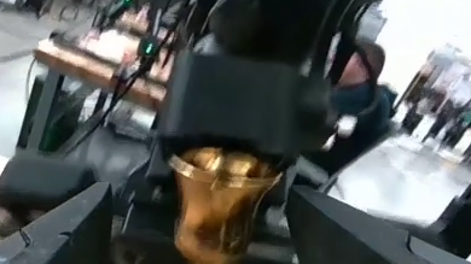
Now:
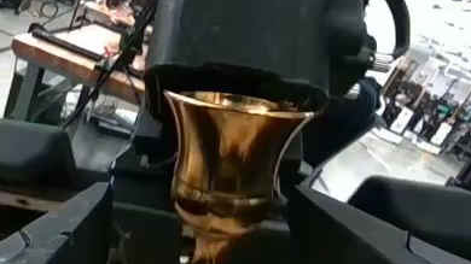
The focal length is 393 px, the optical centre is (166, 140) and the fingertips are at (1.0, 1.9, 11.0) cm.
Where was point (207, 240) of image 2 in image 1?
out of view
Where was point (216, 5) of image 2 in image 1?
[212, 88]
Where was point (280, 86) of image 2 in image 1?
[260, 153]
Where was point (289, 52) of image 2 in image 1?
[266, 126]
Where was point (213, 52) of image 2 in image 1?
[208, 124]
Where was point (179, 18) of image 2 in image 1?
[183, 100]
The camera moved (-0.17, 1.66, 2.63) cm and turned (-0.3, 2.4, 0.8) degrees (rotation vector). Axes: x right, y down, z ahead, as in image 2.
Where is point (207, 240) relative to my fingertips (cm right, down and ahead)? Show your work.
Match in image 1: out of view, so can't triangulate
Depth by eye ≈ 9.7 cm
Right of the camera = (x - centre x) · depth / focal length = (207 - 166) · 9.7 / 393 = 1.0 cm
Down from the camera = (y - centre y) · depth / focal length = (240 - 140) · 9.7 / 393 = 2.5 cm
Offset = (right, down, depth) - fingertips = (1.0, 2.5, 9.7) - (1.0, 1.9, 11.0) = (0.0, 0.6, -1.3) cm
Would the fingertips close on that exact spot? yes
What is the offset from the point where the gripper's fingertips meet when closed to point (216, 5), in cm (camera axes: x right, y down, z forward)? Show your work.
Match in image 1: (212, 88)
Lens distortion: small
With the camera's turn undone = (212, 88) rotated by (0.3, -2.4, -0.8) degrees = (195, 86)
Disparity in y = 86 - 5 = 81 px
Pixels from centre = 86 - 140 = -54 px
Depth = (focal length · move down - pixels from centre · move ahead) / disparity = (393 · 1.66 - (-54) · 2.63) / 81 = (652.38 - (-142.02)) / 81 = 794.4 / 81 = 9.8 cm
Right of the camera = (x - centre x) · depth / focal length = (216 - 166) · 9.8 / 393 = 1.2 cm
Down from the camera = (y - centre y) · depth / focal length = (5 - 140) · 9.8 / 393 = -3.4 cm
Offset = (right, down, depth) - fingertips = (1.2, -3.4, 9.8) - (1.0, 1.9, 11.0) = (0.2, -5.3, -1.2) cm
Would the fingertips close on that exact spot? no
